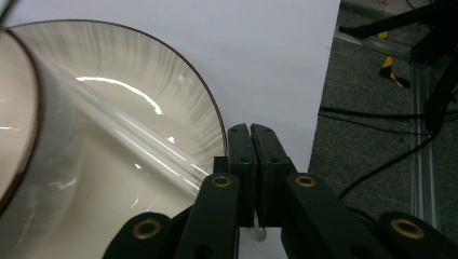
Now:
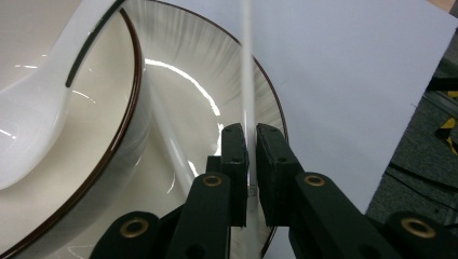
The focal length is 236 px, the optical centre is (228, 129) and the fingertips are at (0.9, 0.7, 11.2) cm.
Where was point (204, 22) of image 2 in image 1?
[113, 27]
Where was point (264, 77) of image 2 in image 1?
[182, 60]
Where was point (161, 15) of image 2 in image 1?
[70, 33]
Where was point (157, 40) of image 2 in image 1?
[75, 57]
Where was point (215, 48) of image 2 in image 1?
[132, 48]
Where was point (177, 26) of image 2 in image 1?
[90, 38]
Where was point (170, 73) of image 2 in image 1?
[99, 84]
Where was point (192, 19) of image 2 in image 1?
[101, 28]
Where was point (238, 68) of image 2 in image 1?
[158, 60]
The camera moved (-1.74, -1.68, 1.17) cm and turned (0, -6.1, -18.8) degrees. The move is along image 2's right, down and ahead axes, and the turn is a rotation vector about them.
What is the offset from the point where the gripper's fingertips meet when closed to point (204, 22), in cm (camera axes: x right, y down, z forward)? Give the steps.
In image 1: (113, 27)
Lens distortion: small
Without the rotation = (113, 27) rotated by (0, 6.1, 18.8) degrees = (179, 4)
Parallax in x = 179 - 204 = -25 px
Pixels from centre = 179 - 228 = -49 px
Depth = (focal length * move right - pixels from centre * move ahead) / parallax = (236 * (-1.74) - (-49) * 1.17) / (-25) = (-410.64 - (-57.33)) / (-25) = -353.31 / (-25) = 14.1 cm
Right of the camera = (x - centre x) * depth / focal length = (204 - 228) * 14.1 / 236 = -1.4 cm
Down from the camera = (y - centre y) * depth / focal length = (22 - 129) * 14.1 / 236 = -6.4 cm
From the fingertips = (right, down, depth) - fingertips = (-1.4, -6.4, 14.1) - (0.9, 0.7, 11.2) = (-2.3, -7.1, 2.9) cm
If I closed now, would that point be between the fingertips? no
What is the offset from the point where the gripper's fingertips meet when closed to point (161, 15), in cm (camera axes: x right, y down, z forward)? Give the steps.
In image 1: (70, 33)
Lens distortion: small
Without the rotation = (70, 33) rotated by (0, 6.1, 18.8) degrees = (140, -1)
Parallax in x = 140 - 161 = -21 px
Pixels from centre = 140 - 228 = -88 px
Depth = (focal length * move right - pixels from centre * move ahead) / parallax = (236 * (-1.74) - (-88) * 1.17) / (-21) = (-410.64 - (-102.96)) / (-21) = -307.68 / (-21) = 14.7 cm
Right of the camera = (x - centre x) * depth / focal length = (161 - 228) * 14.7 / 236 = -4.2 cm
Down from the camera = (y - centre y) * depth / focal length = (15 - 129) * 14.7 / 236 = -7.1 cm
From the fingertips = (right, down, depth) - fingertips = (-4.2, -7.1, 14.7) - (0.9, 0.7, 11.2) = (-5.1, -7.8, 3.5) cm
If I closed now, would that point be between the fingertips? no
